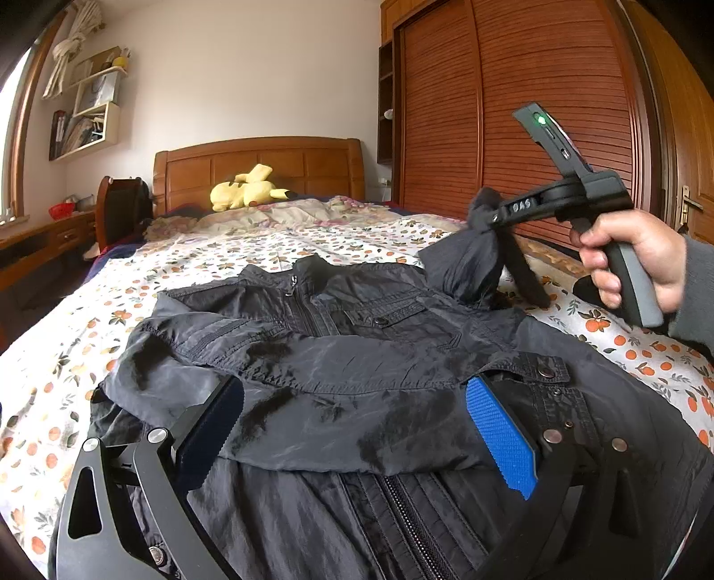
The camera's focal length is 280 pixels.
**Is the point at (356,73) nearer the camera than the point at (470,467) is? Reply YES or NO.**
NO

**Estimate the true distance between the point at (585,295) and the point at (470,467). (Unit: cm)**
43.2 cm

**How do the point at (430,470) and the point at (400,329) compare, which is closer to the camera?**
the point at (430,470)

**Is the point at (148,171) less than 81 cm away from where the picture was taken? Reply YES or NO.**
NO

